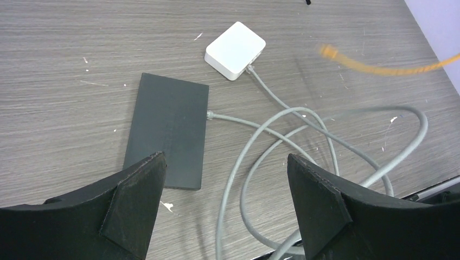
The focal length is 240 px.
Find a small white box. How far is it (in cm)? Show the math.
Position in the image: (237, 47)
Endpoints: (219, 36), (248, 64)
Size in pixels = √((248 - 219)² + (64 - 36)²) = 40 px
Real size ≈ 6.9 cm
Distance = focal length × real size / size in pixels = 240 × 6.9 / 40 = 41.4 cm
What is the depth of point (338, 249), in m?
0.08
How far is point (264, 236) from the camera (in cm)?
33.6
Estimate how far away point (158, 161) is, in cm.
13.5
